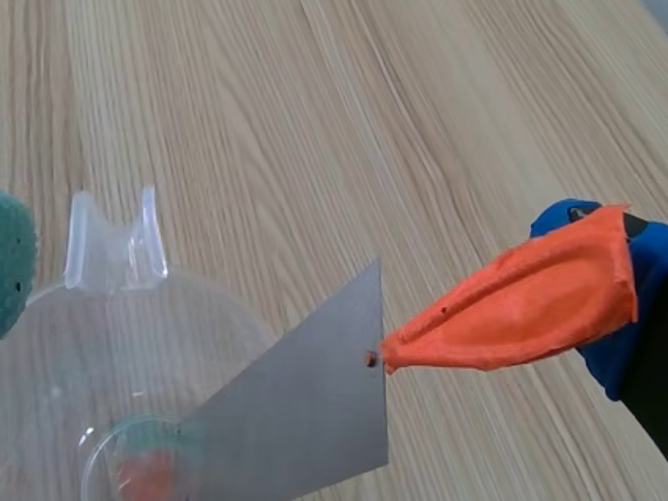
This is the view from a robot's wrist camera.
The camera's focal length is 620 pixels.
I want to know how far the spot at (27, 366) is from the grey metal strip seen at (287, 435). 92 millimetres.
I want to know how far the spot at (189, 271) is from the spot at (25, 174). 96 millimetres.
I want to know how far the spot at (315, 337) is from the spot at (430, 166). 206 millimetres.
